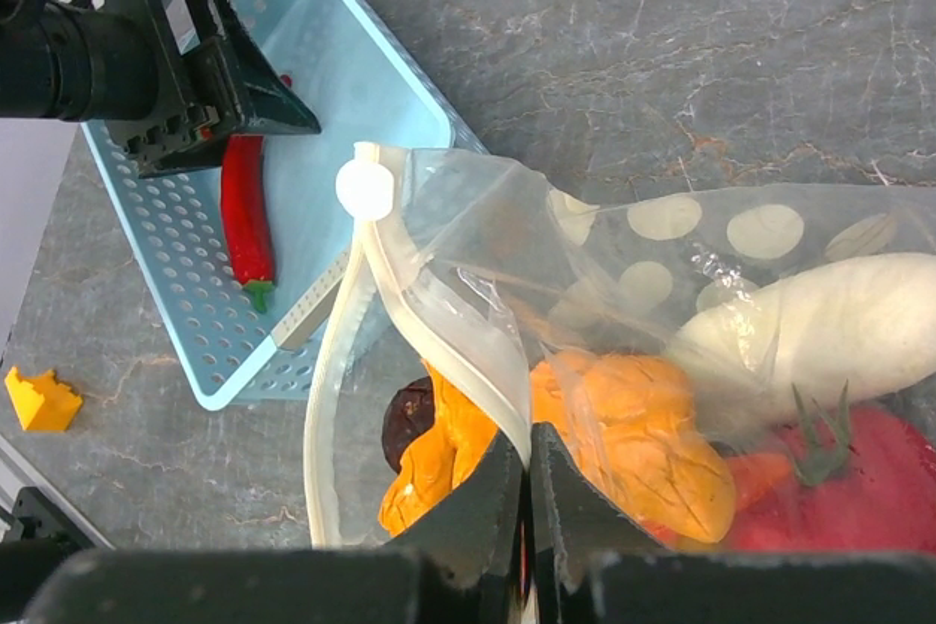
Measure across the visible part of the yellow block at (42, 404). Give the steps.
Physical span ≈ 5.2 cm
Opposite edges: (40, 430), (45, 373)
Apparent span = √((45 - 40)² + (430 - 373)²) = 57 px
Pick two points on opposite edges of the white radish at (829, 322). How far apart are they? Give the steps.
Physical span ≈ 5.0 cm
Opposite edges: (814, 269), (852, 400)
Apparent span = √((852 - 814)² + (400 - 269)²) = 136 px
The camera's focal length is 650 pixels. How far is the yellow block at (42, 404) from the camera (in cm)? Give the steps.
Depth = focal length × physical span / apparent span = 650 × 5.2 / 57 = 59.3 cm
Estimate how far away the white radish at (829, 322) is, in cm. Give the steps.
Depth = focal length × physical span / apparent span = 650 × 5.0 / 136 = 23.9 cm
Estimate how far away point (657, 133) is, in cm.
33.6
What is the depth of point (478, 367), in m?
0.141
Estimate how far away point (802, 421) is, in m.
0.241
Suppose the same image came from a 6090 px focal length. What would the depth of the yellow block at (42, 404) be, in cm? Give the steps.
Depth = focal length × physical span / apparent span = 6090 × 5.2 / 57 = 555.6 cm
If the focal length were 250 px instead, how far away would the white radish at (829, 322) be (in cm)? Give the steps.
Depth = focal length × physical span / apparent span = 250 × 5.0 / 136 = 9.2 cm
